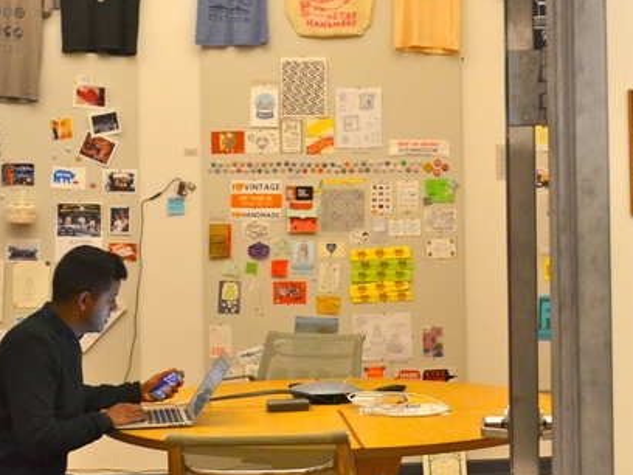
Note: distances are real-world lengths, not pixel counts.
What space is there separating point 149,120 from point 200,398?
2.29 meters

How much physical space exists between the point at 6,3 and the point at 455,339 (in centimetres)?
272

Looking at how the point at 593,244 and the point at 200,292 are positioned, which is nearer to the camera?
the point at 593,244

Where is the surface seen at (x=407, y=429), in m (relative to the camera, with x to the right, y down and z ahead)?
(0.27, 0.57, 3.29)

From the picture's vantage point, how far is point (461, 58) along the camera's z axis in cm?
553

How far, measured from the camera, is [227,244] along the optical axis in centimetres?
549

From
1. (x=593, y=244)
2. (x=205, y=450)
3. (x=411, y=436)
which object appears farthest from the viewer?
(x=411, y=436)

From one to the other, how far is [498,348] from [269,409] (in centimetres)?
213

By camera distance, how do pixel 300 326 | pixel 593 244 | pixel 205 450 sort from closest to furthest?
pixel 593 244
pixel 205 450
pixel 300 326

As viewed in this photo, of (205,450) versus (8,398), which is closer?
(205,450)

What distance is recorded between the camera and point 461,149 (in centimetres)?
553

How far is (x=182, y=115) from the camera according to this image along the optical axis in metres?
5.49

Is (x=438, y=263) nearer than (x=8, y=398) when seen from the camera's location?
No

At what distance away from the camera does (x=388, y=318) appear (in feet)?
18.2

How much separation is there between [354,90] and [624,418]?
3.87 meters

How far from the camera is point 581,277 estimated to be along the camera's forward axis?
1.79m

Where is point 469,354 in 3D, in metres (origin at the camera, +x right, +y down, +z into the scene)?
(0.77, 0.59, 5.57)

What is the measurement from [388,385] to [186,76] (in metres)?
2.07

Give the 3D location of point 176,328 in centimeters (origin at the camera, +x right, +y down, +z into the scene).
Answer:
(-69, 45, 549)

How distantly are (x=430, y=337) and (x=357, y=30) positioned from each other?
5.15 ft

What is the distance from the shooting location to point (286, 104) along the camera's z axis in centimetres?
551

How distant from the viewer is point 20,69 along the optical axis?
17.7 feet

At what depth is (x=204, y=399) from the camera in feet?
11.5
